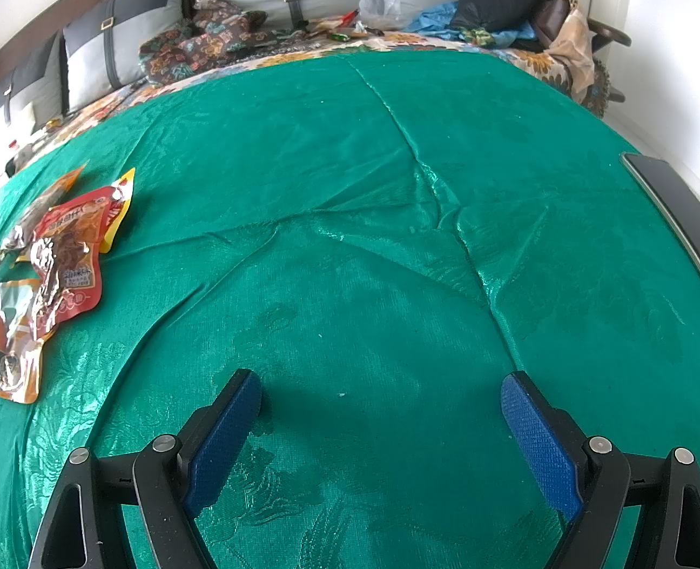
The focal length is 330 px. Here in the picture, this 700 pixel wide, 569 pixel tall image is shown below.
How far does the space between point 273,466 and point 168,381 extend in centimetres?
5.7

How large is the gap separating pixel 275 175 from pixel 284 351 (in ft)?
0.394

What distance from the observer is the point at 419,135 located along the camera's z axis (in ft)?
0.709

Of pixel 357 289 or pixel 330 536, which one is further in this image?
pixel 357 289

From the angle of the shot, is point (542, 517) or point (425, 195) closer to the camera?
point (542, 517)

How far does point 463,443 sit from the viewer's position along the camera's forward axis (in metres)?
0.097

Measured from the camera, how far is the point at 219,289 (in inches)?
5.71

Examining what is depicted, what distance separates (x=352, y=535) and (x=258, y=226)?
146mm

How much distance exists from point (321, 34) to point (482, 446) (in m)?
0.994

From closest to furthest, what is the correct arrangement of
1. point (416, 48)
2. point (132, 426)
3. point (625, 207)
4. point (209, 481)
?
point (209, 481), point (132, 426), point (625, 207), point (416, 48)

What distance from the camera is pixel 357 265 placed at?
0.482ft

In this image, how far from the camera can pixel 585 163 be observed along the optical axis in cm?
19.1

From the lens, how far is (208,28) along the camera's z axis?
75.1 cm

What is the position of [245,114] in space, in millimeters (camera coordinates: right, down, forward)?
(-99, -157, 269)

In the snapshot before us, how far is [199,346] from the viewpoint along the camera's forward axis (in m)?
0.128

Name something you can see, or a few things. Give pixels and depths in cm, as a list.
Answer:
- bed (381,197): 17.4 cm

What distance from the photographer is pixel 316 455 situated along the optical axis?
3.92 inches

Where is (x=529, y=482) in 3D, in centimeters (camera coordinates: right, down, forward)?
(5.8, 6.7, 8.5)
